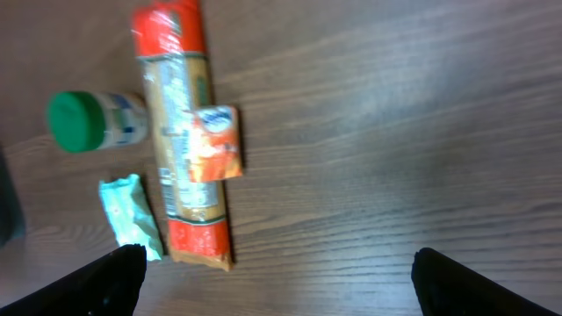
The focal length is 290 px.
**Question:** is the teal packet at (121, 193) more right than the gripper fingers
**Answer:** no

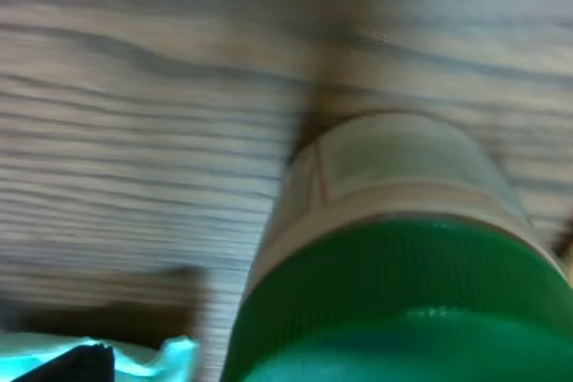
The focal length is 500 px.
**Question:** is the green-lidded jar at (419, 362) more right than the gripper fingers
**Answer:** yes

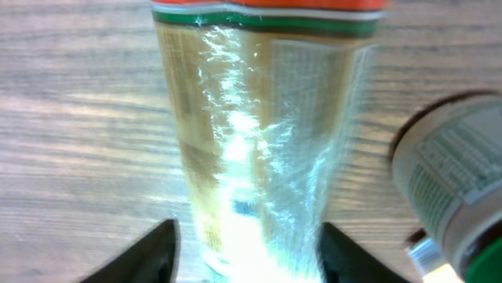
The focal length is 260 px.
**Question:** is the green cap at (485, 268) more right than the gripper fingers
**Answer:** yes

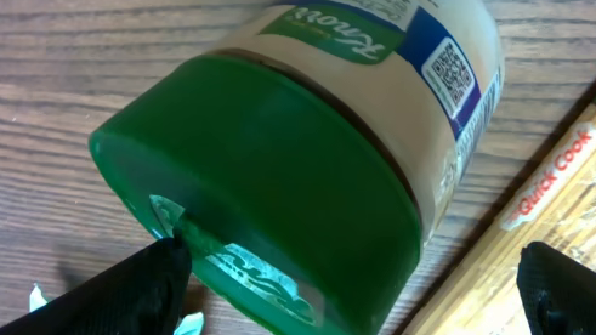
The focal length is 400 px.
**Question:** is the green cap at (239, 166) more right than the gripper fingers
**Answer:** no

